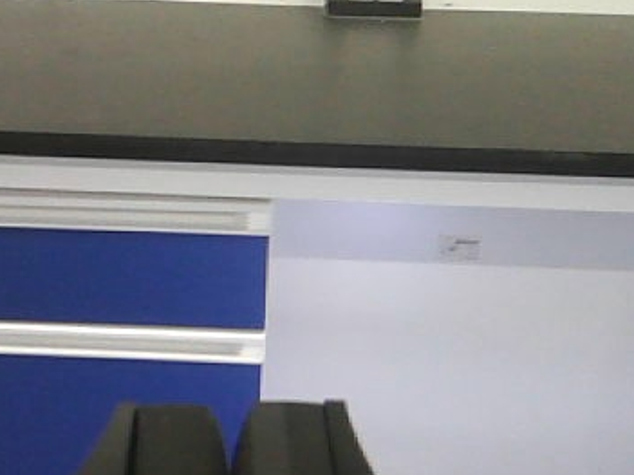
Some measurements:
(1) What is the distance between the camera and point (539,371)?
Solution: 1.36 meters
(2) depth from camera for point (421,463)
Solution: 1.43 meters
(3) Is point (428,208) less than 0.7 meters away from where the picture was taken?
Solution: nope
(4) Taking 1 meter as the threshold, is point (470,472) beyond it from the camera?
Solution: yep
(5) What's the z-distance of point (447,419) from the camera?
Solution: 1.40 meters
